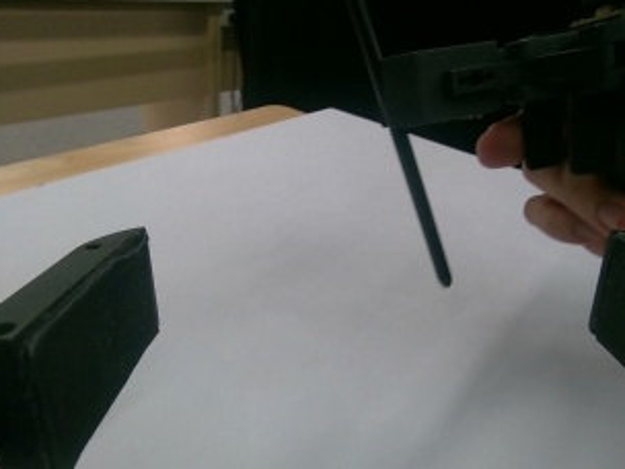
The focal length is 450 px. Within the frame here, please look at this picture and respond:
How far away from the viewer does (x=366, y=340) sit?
256 millimetres

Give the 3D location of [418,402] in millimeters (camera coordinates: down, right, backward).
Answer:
(84, 53, -221)

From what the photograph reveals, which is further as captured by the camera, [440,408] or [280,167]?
[280,167]

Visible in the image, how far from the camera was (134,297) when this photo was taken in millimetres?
85

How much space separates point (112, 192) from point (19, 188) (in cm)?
9.9

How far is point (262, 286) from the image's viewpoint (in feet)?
0.942

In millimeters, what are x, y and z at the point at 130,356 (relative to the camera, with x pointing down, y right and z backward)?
(23, -34, -84)

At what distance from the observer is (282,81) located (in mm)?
1383

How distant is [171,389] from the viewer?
215 mm

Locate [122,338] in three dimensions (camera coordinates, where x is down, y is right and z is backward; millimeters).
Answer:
(19, -34, -81)

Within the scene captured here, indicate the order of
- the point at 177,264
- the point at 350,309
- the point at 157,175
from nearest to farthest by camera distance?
the point at 350,309 < the point at 177,264 < the point at 157,175

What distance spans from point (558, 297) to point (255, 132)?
0.356 metres

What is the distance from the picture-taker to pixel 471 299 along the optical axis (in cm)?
29.7

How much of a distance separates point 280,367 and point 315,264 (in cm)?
9.6

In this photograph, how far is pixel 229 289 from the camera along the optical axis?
0.281 meters

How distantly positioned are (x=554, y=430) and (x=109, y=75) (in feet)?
5.592

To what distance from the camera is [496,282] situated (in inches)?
12.35

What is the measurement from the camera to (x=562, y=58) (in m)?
0.136

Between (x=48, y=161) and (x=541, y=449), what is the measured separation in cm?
47.9

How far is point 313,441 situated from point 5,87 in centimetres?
155.8

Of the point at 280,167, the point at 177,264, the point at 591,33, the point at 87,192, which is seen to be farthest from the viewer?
the point at 280,167

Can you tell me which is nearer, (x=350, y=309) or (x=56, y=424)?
(x=56, y=424)
